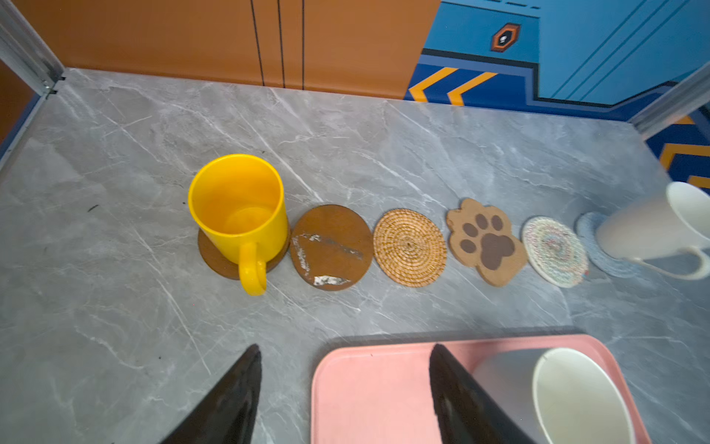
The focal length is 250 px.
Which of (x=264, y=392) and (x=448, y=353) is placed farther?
(x=264, y=392)

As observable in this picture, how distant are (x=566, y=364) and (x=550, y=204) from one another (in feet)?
0.945

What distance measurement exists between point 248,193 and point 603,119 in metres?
0.812

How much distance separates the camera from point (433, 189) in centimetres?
40.2

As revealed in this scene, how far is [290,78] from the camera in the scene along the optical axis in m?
0.461

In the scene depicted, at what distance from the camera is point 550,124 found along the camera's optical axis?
1.708 ft

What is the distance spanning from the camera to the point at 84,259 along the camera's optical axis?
0.283 metres

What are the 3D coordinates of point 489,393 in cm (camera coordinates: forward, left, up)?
(24.9, -14.4, -16.4)

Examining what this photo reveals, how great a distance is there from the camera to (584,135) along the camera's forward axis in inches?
20.56

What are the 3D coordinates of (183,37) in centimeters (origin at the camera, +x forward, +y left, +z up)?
(38.9, 25.4, 26.4)

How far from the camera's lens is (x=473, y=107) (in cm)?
54.0

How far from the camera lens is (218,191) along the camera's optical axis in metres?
0.256

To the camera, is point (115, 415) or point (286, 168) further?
point (286, 168)

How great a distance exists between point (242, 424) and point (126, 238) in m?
0.321

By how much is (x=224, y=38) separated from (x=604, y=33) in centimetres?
64.1

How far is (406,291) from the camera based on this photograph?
32.4cm

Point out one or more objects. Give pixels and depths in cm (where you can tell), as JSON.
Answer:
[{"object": "dark brown coaster", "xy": [215, 259]}, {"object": "pale-blue coaster", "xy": [590, 236], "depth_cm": 40.1}, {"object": "white cup", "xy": [653, 226]}, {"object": "white woven coaster", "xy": [555, 252], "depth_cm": 37.7}, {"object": "paw coaster", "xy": [485, 242], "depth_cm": 36.5}, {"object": "tan woven coaster", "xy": [409, 248], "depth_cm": 34.4}]

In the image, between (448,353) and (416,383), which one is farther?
(416,383)
